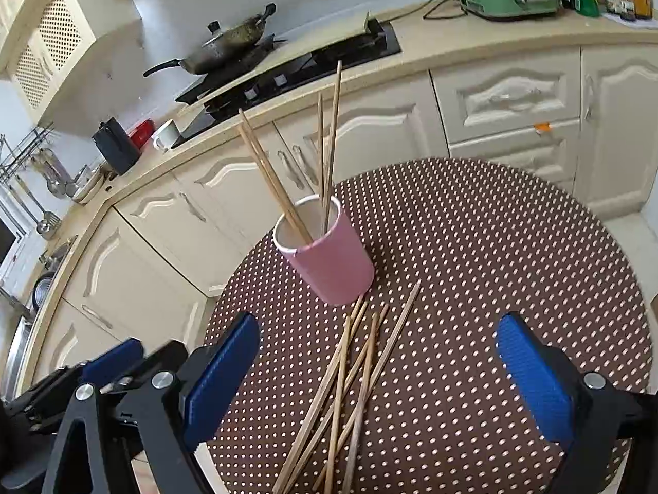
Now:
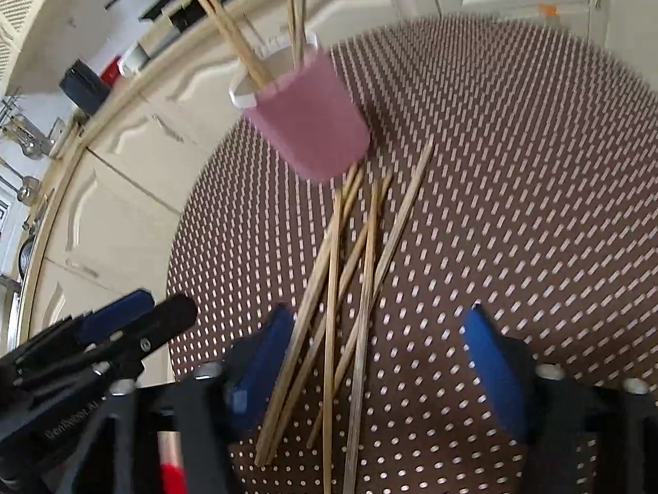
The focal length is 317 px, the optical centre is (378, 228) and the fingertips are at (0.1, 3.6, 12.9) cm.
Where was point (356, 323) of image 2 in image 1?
[355, 409]
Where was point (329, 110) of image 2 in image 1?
[345, 259]
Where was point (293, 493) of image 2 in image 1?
out of view
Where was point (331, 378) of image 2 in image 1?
[334, 445]
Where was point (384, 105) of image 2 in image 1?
[387, 245]
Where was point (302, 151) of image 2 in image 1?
[324, 287]
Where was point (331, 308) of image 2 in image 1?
[338, 398]
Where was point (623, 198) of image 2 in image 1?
[586, 316]
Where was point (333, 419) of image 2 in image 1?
[334, 471]
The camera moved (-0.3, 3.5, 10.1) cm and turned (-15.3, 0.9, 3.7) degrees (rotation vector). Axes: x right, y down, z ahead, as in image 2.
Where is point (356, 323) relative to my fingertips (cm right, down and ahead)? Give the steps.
In image 1: (355, 409)
Lens distortion: too large to triangulate
Depth ≈ 20.8 cm
Right of the camera ≈ -1.5 cm
Down from the camera ≈ 6.5 cm
From the fingertips = (right, down, depth) - fingertips = (-1.5, 6.5, 20.8) - (0.1, 3.6, 12.9) = (-1.6, 2.9, 7.9) cm
Between the fingers? no
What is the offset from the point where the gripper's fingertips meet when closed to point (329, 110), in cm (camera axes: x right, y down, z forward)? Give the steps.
In image 1: (345, 259)
Lens distortion: too large to triangulate
Depth ≈ 22.5 cm
Right of the camera ≈ -3.7 cm
Down from the camera ≈ -8.8 cm
From the fingertips = (right, down, depth) - fingertips = (-3.7, -8.8, 22.5) - (0.1, 3.6, 12.9) = (-3.8, -12.4, 9.6) cm
Between the fingers? no
